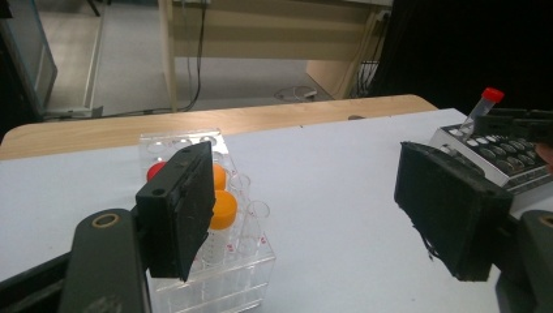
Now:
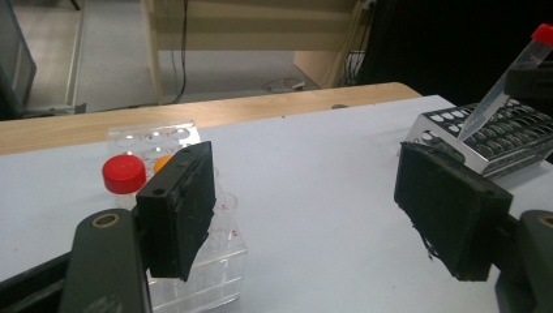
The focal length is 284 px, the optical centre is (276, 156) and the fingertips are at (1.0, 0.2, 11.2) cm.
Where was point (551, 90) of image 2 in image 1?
out of view
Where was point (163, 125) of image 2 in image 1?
[191, 133]
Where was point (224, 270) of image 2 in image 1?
[250, 276]
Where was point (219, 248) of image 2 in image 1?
[248, 254]
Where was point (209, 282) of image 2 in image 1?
[235, 287]
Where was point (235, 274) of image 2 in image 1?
[260, 281]
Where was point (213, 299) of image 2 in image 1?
[236, 304]
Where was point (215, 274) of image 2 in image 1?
[242, 280]
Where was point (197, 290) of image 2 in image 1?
[222, 295]
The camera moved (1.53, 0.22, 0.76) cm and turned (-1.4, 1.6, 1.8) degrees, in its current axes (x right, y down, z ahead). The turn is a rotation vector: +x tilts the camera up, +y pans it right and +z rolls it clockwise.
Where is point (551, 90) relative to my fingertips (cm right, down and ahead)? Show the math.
In image 1: out of view, so can't triangulate
Depth by eye ~ 22.4 cm
Right of the camera ~ 21.9 cm
Down from the camera ~ -5.2 cm
Offset = (right, down, depth) - fingertips = (21.9, -5.2, 22.4) - (1.0, 0.2, 11.2) = (20.9, -5.4, 11.2) cm
Would the fingertips close on that exact spot? no
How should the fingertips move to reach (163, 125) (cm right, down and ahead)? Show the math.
In image 1: (191, 133)
Lens distortion: small
Corrected for the turn = (191, 133) rotated by (1.4, -1.6, -1.8) degrees = (181, 129)
Disparity in x = 181 - 163 = 18 px
Pixels from centre = 181 - 276 = -95 px
Depth = (focal length * move right - pixels from centre * move ahead) / disparity = (284 * 1.53 - (-95) * 0.76) / 18 = (434.52 - (-72.2)) / 18 = 506.72 / 18 = 28.2 cm
Right of the camera = (x - centre x) * depth / focal length = (163 - 276) * 28.2 / 284 = -11.2 cm
Down from the camera = (y - centre y) * depth / focal length = (125 - 156) * 28.2 / 284 = -3.1 cm
Offset = (right, down, depth) - fingertips = (-11.2, -3.1, 28.2) - (1.0, 0.2, 11.2) = (-12.2, -3.3, 17.0) cm
Would the fingertips close on that exact spot? no
